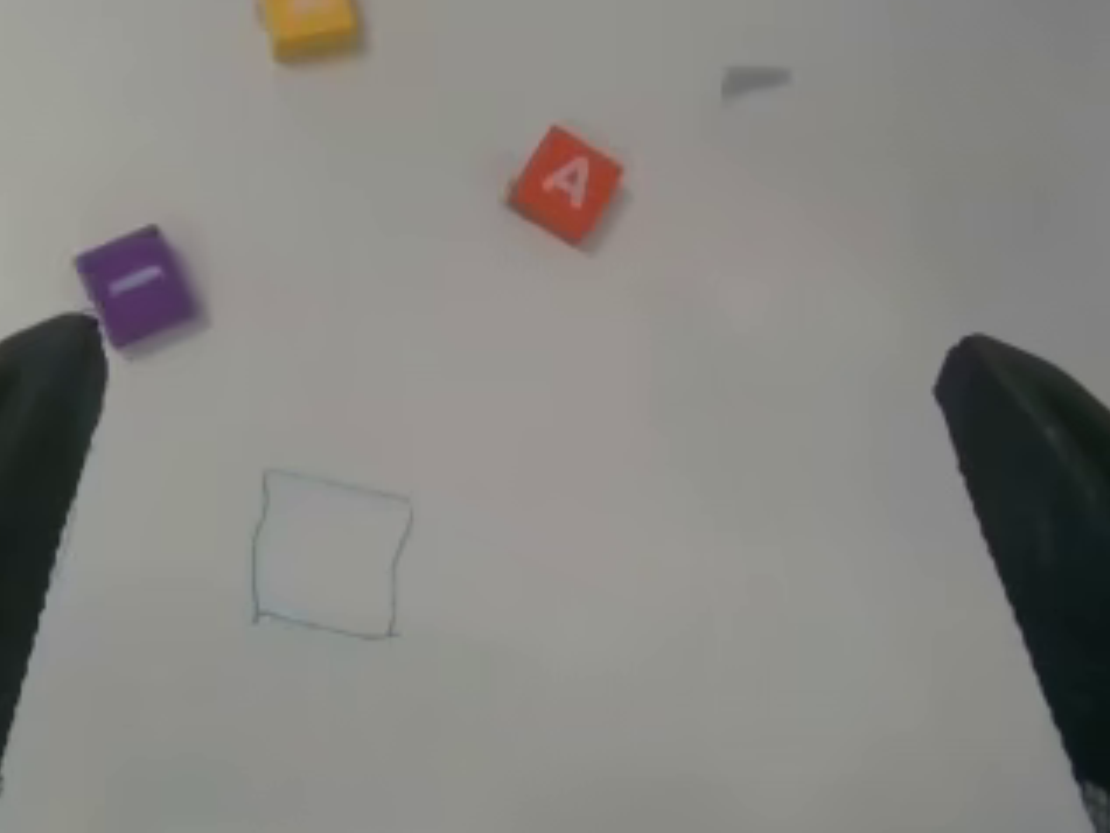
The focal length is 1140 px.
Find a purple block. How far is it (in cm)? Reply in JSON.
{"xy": [134, 274], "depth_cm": 36.6}
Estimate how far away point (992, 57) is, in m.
0.44
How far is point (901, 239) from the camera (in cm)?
42.0
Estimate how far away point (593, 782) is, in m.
0.37
